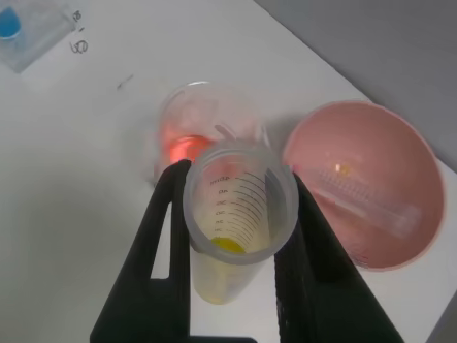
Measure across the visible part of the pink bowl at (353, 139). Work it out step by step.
Actual size ≈ 14.6 cm
Opposite edges: (323, 107), (424, 251)
Size in the image = sqrt((424 - 323)^2 + (251 - 107)^2) = 176 px
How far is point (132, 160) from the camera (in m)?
0.335
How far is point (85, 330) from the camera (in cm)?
29.2
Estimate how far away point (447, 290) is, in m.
0.349
